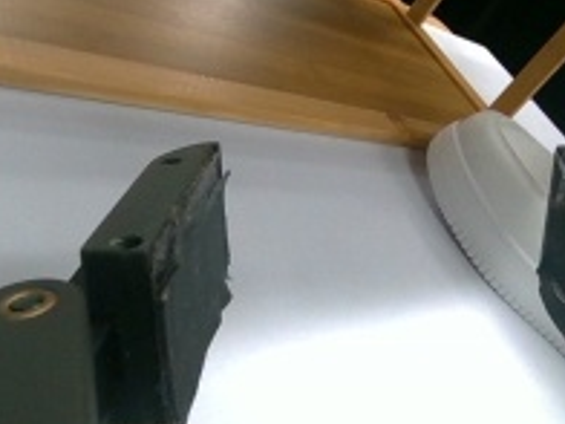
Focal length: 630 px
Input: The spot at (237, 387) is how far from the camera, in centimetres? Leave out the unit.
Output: 21.0
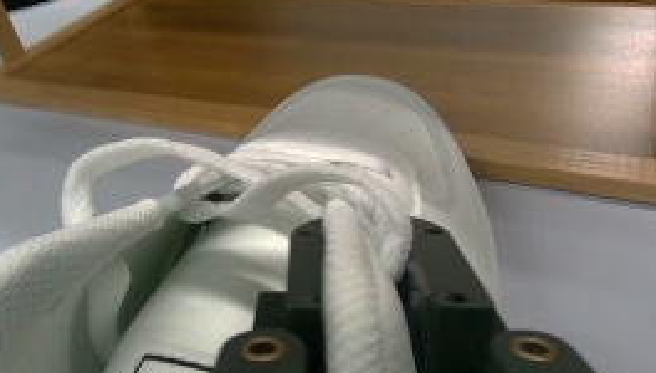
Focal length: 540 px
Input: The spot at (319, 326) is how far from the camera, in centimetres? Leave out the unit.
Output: 7.9
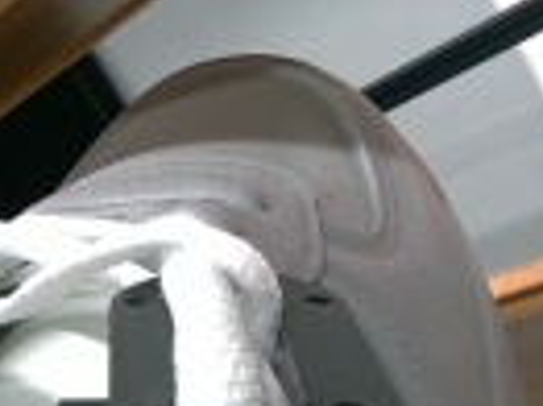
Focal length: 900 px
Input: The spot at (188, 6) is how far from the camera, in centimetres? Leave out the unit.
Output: 186.6
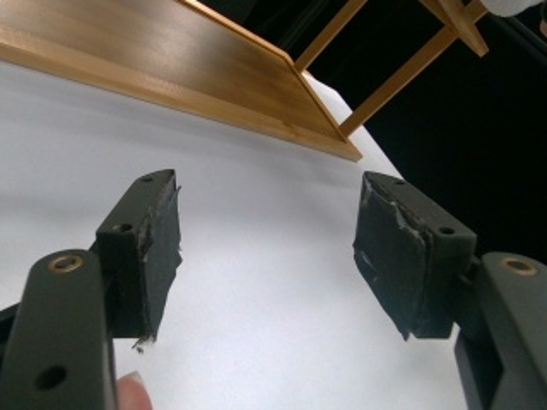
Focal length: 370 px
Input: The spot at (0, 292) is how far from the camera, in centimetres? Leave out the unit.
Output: 12.6
